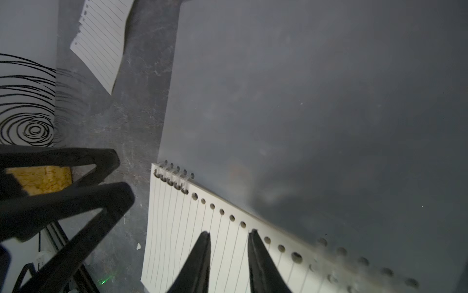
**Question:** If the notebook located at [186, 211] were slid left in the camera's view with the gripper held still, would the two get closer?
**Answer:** no

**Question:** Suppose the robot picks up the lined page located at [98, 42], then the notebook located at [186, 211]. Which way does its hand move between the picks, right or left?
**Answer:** right

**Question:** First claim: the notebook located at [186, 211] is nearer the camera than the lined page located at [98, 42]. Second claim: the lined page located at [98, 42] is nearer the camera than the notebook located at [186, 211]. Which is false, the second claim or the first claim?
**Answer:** the second claim

